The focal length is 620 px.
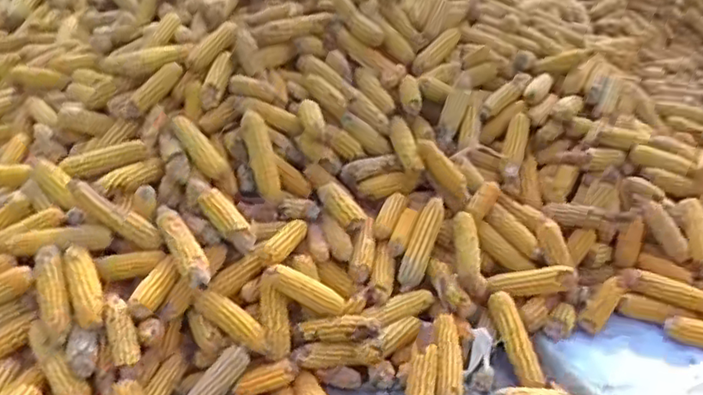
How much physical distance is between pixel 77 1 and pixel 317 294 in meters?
1.322

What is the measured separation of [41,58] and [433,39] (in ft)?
3.299

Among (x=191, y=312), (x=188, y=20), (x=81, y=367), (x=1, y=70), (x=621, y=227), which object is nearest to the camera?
(x=81, y=367)

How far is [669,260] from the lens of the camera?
1.380 meters

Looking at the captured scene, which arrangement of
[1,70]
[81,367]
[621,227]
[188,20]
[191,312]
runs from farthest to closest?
1. [1,70]
2. [188,20]
3. [621,227]
4. [191,312]
5. [81,367]

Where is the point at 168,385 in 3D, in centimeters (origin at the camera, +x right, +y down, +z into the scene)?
(-32.7, 33.7, 111.5)

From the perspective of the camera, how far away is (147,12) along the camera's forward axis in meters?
1.620

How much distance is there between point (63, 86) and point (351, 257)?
33.41 inches

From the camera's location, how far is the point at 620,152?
5.010ft

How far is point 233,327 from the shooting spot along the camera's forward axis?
113.2 centimetres

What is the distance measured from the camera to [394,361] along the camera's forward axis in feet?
3.895

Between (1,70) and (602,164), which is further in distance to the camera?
(1,70)

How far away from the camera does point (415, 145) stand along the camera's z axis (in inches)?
54.19

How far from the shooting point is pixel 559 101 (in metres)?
1.571

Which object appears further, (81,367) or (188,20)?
(188,20)

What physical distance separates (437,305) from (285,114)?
1.673ft

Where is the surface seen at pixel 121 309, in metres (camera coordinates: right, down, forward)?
(-0.403, 0.197, 1.091)

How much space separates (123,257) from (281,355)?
35.7 cm

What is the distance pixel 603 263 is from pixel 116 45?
4.105 ft

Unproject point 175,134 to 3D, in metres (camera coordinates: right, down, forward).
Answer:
(-0.376, -0.135, 1.330)

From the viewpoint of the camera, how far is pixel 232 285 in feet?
3.993

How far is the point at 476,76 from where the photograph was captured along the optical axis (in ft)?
4.846

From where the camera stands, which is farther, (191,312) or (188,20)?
(188,20)
